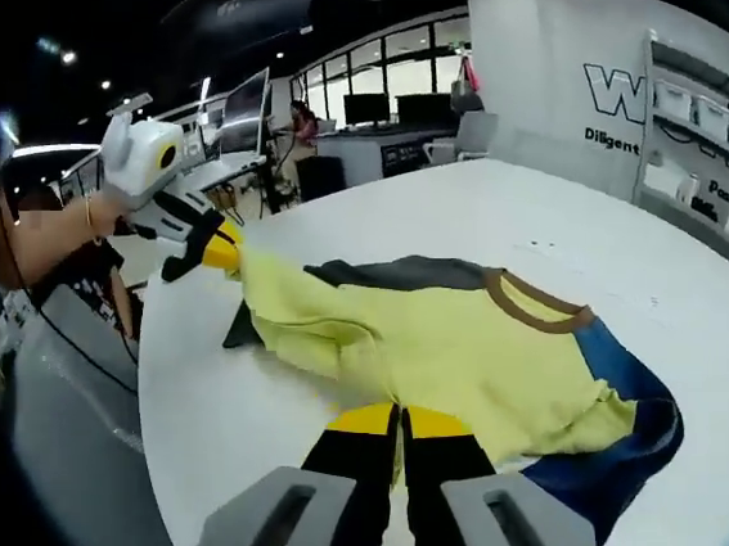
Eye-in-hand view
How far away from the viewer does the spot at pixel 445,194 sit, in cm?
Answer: Around 59.3 cm.
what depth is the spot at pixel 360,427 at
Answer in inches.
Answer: Around 3.4 in.
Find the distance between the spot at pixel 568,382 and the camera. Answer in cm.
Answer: Around 17.3 cm.
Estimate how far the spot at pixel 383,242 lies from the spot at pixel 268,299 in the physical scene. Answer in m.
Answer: Around 0.250 m.
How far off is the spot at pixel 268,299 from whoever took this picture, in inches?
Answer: Around 8.3 in.
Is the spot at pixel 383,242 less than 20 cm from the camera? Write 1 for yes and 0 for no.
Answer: 0
